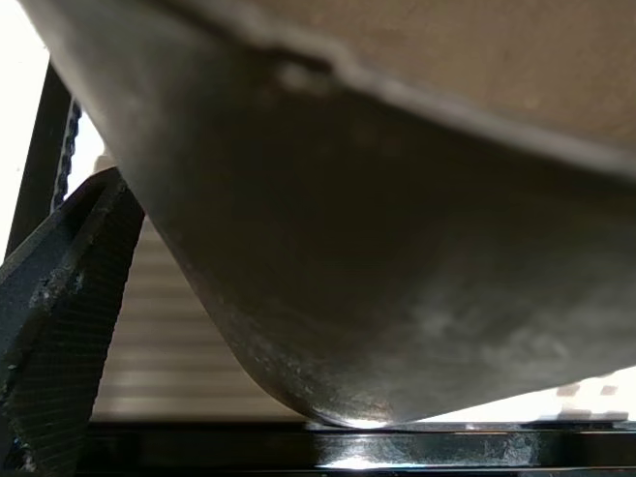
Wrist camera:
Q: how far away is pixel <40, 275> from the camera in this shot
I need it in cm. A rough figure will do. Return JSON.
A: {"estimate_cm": 7}
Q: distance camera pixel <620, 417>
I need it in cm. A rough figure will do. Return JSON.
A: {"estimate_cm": 12}
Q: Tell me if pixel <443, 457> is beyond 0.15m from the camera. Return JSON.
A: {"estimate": false}
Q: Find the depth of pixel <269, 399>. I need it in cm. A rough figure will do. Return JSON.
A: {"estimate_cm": 12}
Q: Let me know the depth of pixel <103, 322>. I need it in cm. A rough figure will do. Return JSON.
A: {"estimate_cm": 8}
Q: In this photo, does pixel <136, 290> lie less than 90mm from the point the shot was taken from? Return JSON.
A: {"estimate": false}
